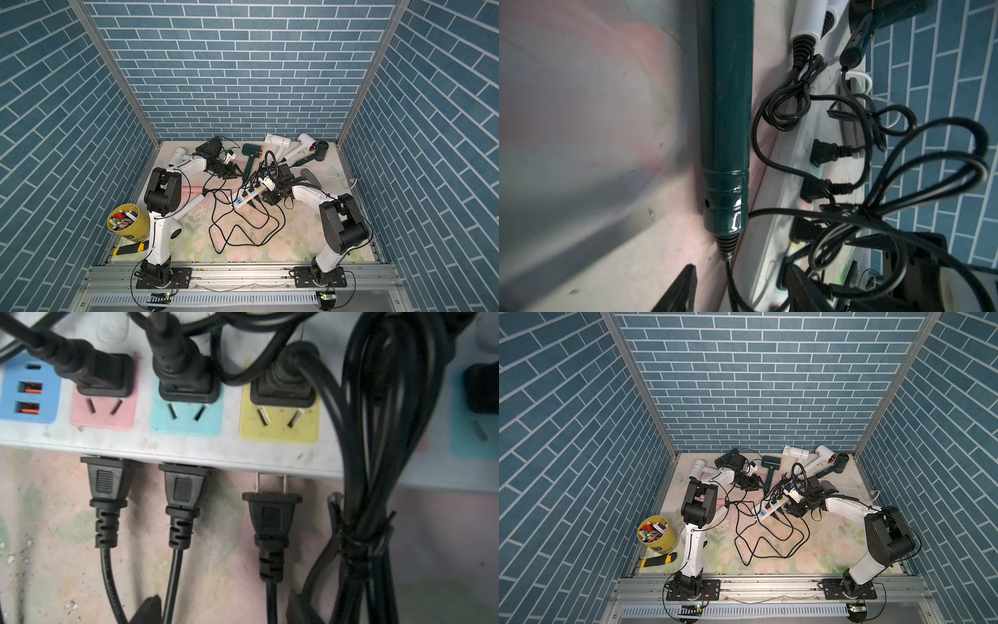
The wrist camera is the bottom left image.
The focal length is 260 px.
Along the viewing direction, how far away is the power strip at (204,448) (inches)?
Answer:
4.8 in
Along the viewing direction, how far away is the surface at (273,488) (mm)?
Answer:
146 mm
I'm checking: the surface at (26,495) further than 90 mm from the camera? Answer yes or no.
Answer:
yes
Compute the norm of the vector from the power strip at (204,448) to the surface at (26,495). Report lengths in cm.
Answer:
13.0 cm
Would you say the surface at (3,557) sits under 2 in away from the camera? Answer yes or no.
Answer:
no
